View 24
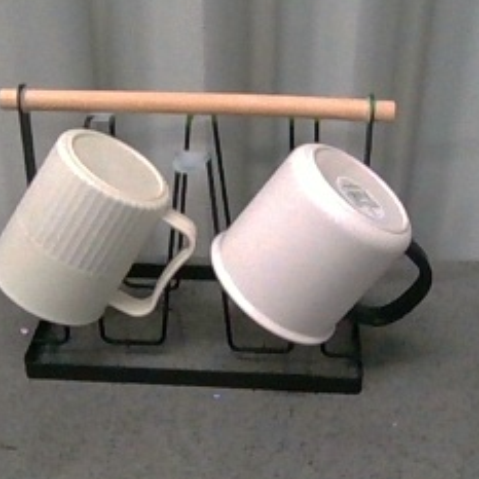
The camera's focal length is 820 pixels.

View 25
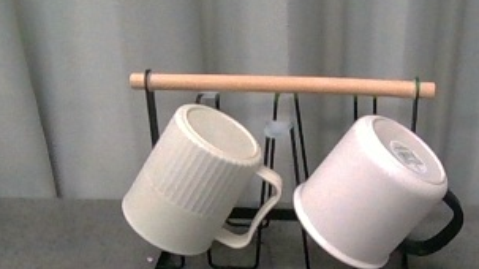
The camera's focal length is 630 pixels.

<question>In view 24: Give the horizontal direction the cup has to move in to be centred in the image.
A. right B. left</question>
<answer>B</answer>
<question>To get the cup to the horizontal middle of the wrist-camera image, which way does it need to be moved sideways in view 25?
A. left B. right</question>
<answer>A</answer>
